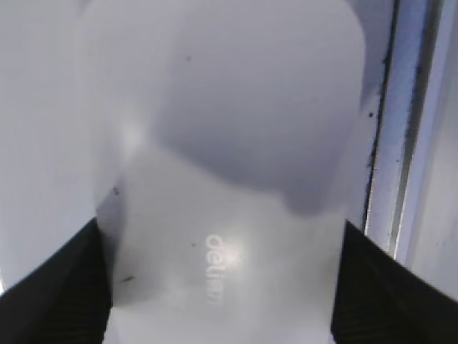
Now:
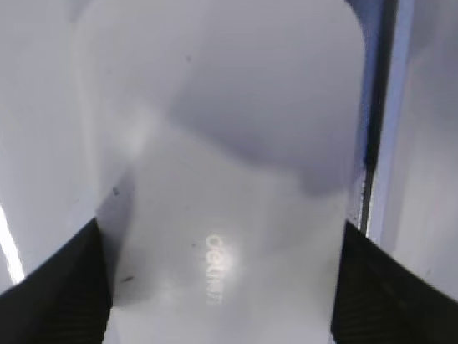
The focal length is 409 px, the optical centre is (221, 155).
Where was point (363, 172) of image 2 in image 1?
[407, 118]
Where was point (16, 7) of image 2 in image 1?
out of view
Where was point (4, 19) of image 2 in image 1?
out of view
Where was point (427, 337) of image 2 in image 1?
on the gripper
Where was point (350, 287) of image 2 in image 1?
on the gripper
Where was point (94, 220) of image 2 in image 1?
on the gripper
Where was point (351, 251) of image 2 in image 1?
on the gripper
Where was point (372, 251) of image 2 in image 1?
on the gripper
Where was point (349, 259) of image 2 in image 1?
on the gripper
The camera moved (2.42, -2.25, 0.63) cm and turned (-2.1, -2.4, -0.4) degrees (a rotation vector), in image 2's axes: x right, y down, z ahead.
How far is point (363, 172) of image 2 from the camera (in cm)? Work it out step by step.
In image 1: (407, 118)
Lens distortion: small
Without the rotation = (407, 118) rotated by (2.1, 2.4, 0.4) degrees = (429, 103)
Disparity in y = 103 − 172 = -69 px
Pixels from centre = 103 − 155 = -52 px
Depth = (focal length × move down − pixels from centre × move ahead) ÷ disparity = (409 × (-2.25) − (-52) × 0.63) ÷ (-69) = (-920.25 − (-32.76)) ÷ (-69) = -887.49 ÷ (-69) = 12.9 cm
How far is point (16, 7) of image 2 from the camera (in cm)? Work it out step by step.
In image 1: out of view, so can't triangulate
Depth ≈ 11.2 cm
